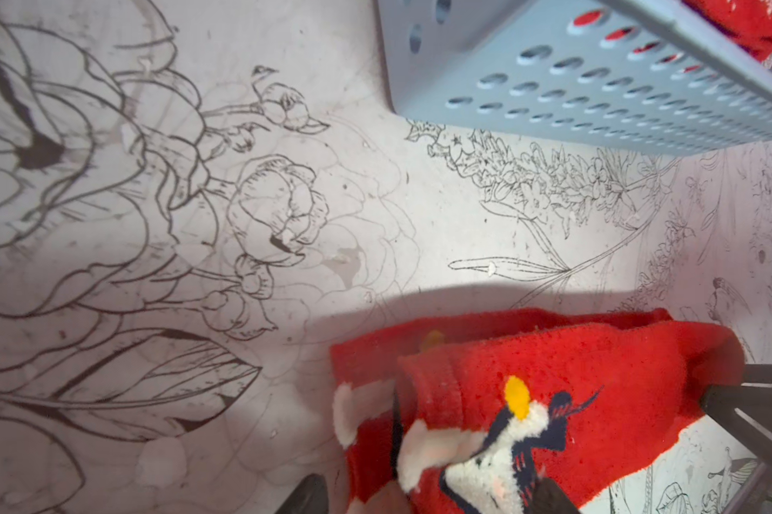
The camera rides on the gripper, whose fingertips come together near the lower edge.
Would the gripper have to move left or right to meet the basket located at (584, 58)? Right
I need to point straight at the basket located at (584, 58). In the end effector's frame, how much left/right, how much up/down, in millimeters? Right by 44mm, then up by 97mm
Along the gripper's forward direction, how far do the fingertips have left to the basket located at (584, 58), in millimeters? Approx. 58mm
